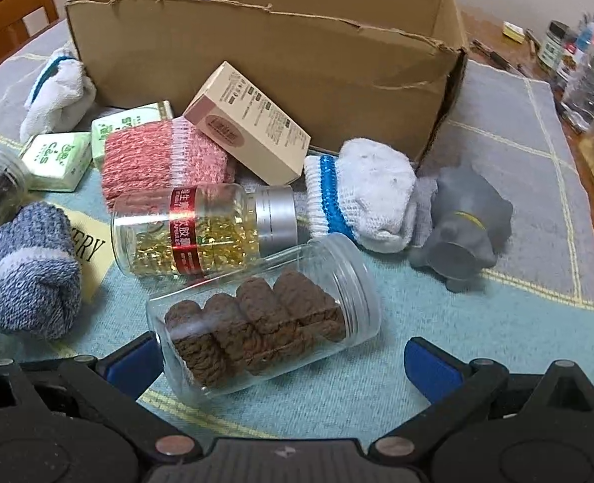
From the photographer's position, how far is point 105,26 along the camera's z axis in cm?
21.4

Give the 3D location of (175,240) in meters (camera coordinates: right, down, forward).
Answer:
(-0.057, -0.001, 0.168)

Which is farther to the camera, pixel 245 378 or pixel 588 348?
pixel 588 348

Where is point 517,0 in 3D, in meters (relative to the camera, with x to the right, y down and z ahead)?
(0.730, -0.795, 0.869)

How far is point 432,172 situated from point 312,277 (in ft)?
0.53

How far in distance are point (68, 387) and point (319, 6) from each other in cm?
41.7

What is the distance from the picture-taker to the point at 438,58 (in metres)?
0.17

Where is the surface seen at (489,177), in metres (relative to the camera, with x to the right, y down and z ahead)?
(0.151, -0.050, 0.260)

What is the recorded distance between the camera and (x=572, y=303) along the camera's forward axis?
0.20 m

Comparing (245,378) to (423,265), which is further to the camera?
(423,265)

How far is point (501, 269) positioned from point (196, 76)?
0.790ft

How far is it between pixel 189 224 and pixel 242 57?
4.52 inches

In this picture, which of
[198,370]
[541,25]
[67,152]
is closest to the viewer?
[198,370]

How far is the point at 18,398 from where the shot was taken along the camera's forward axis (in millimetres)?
58

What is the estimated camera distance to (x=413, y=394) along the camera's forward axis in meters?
0.17

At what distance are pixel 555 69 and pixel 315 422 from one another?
52.1 centimetres

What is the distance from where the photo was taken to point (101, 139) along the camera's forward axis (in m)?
0.23

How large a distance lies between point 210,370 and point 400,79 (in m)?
0.18

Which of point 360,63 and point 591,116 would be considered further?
point 591,116

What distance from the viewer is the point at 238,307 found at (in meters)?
0.13

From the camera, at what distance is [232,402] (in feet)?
0.53

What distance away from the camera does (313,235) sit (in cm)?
19.9

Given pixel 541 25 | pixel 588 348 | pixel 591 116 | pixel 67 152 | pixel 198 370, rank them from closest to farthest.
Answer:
pixel 198 370 < pixel 588 348 < pixel 67 152 < pixel 591 116 < pixel 541 25
